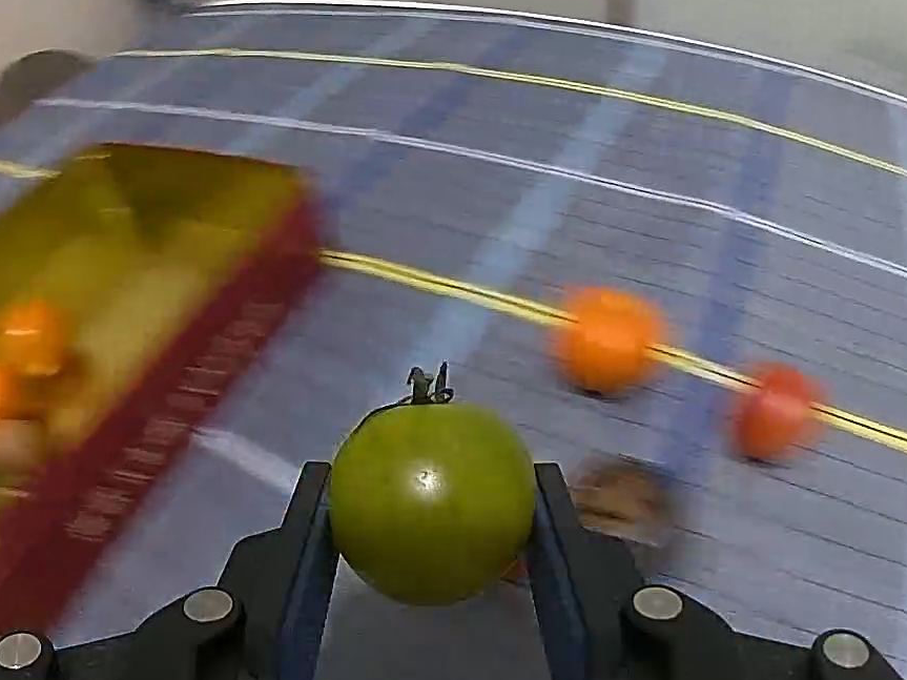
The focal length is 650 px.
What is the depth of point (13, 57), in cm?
136.9
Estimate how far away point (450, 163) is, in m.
0.35
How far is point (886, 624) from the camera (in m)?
0.15
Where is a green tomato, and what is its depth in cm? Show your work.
Pixel: (430, 486)
Endpoints: (330, 503), (534, 503)
Apparent size = 534 - 330 = 204 px
Actual size ≈ 3.3 cm
Distance from the camera = focal length × actual size / apparent size = 650 × 3.3 / 204 = 10.5 cm
